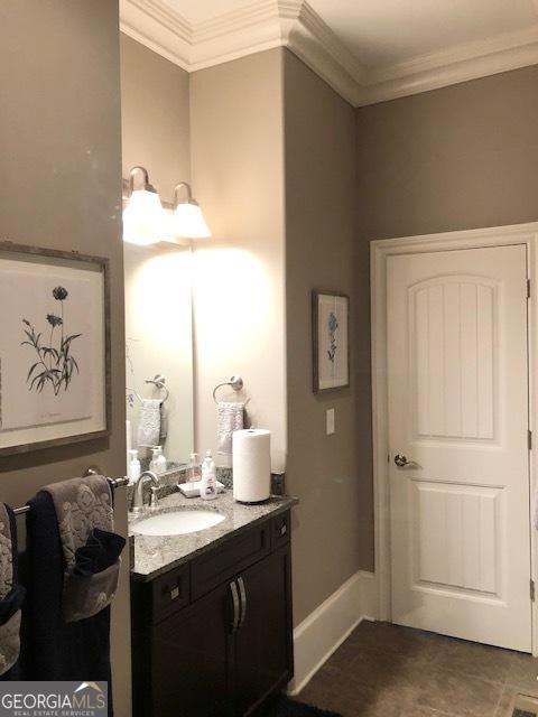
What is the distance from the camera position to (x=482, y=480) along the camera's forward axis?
2.97m

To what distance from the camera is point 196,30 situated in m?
2.64

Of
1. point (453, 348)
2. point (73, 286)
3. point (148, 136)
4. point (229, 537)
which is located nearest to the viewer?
point (73, 286)

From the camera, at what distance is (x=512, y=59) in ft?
9.30

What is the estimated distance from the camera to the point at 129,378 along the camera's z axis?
8.25ft

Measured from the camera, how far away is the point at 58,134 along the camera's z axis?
155cm

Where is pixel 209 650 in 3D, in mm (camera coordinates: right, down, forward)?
(-205, 998, 2035)

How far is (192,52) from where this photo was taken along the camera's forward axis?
2725 millimetres

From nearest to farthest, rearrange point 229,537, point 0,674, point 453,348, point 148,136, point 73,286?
1. point 0,674
2. point 73,286
3. point 229,537
4. point 148,136
5. point 453,348

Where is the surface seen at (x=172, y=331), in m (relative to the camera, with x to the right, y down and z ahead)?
(-0.44, -0.13, 2.71)

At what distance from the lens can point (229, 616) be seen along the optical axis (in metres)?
2.12

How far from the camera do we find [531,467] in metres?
2.86

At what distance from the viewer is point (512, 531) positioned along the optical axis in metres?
2.92

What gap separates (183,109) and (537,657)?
122 inches

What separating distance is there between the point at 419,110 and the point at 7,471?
268cm

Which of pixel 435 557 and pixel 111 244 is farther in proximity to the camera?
pixel 435 557

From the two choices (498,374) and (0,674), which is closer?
(0,674)

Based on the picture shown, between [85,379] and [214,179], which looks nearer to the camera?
[85,379]

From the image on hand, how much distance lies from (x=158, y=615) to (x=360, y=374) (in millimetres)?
1812

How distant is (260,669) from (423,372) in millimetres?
1618

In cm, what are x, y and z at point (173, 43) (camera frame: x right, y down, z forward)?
(-42, -139, 263)

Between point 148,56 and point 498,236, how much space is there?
71.3 inches

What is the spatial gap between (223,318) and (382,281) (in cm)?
97
